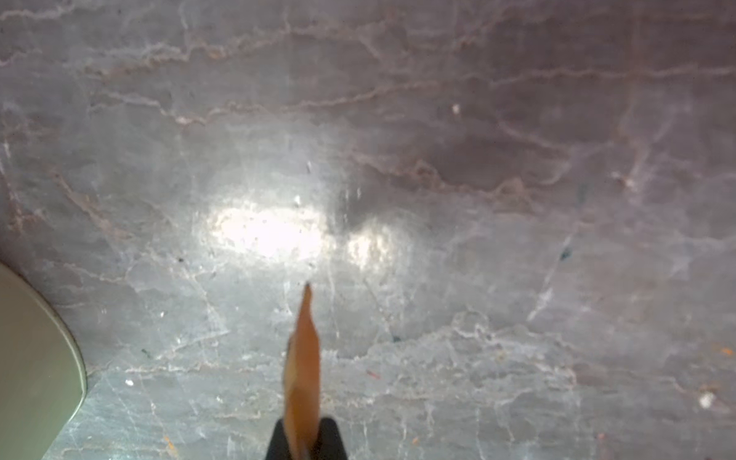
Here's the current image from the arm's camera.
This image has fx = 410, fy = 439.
Which one is less deep in the scene, point column 664, row 403 or point column 497, row 253?

Point column 497, row 253

depth from camera for point column 667, row 369

144mm

Report the depth value at point column 179, row 305.

141mm

Who's farther from the camera here, point column 105, row 55 or point column 230, row 263?

Point column 230, row 263

Distance of point column 718, row 95 from the lens?

104mm

What is the direct line distance between point column 664, row 403 and point column 179, row 305?

164mm

